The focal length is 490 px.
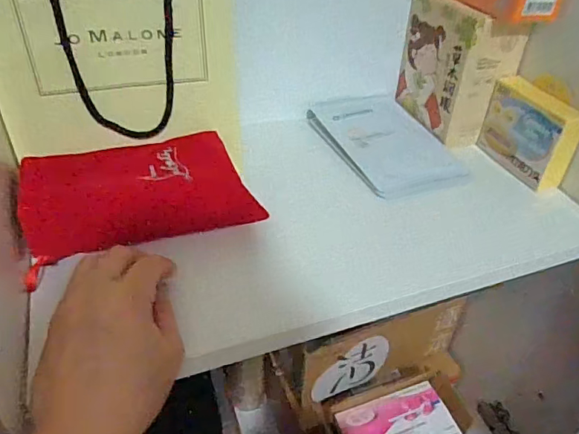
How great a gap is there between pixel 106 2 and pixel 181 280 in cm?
20.0

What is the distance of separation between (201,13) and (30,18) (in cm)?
11.4

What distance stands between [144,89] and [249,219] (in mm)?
130

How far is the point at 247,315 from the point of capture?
1.151 feet

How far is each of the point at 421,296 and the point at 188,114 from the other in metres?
0.239

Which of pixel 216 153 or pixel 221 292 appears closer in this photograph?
pixel 221 292

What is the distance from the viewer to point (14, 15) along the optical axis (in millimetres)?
331

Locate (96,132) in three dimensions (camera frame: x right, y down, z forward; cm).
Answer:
(-14.9, -6.5, 38.8)

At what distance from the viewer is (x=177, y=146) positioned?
39.9cm

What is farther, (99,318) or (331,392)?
(331,392)

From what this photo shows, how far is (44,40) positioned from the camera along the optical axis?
343 millimetres

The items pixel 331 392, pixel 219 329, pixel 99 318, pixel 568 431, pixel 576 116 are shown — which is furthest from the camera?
pixel 331 392

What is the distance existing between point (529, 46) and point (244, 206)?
323 millimetres

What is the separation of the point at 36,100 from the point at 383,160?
298 millimetres

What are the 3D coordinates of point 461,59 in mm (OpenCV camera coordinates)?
(164, -151, 455)

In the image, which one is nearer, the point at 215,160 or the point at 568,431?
the point at 215,160

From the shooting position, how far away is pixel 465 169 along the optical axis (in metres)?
0.466

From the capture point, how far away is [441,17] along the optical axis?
46.8 cm

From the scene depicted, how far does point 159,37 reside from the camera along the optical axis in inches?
14.59

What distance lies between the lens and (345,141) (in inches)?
19.42

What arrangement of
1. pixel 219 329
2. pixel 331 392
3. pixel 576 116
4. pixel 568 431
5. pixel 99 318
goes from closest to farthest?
pixel 99 318 < pixel 219 329 < pixel 576 116 < pixel 568 431 < pixel 331 392

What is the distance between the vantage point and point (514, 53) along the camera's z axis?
459 millimetres

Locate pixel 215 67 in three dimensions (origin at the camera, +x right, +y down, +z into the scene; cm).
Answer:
(-6.0, -12.1, 39.8)
